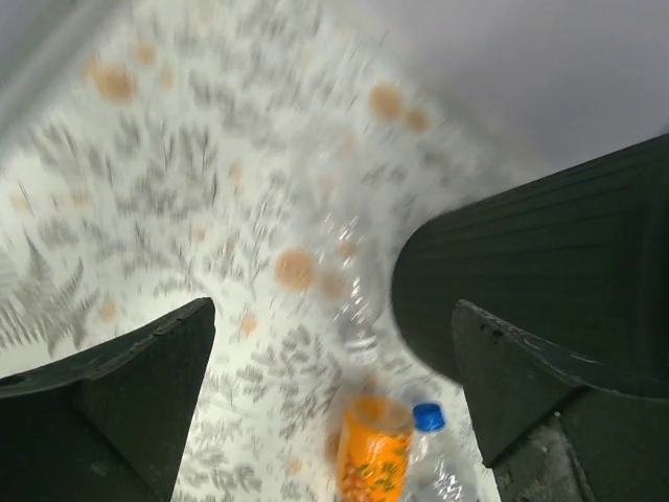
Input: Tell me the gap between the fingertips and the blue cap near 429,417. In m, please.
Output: ~0.294 m
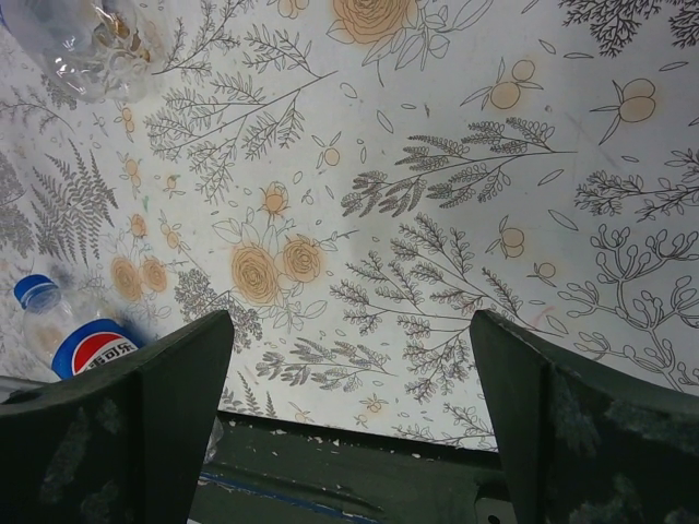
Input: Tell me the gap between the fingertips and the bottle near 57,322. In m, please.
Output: ~0.368 m
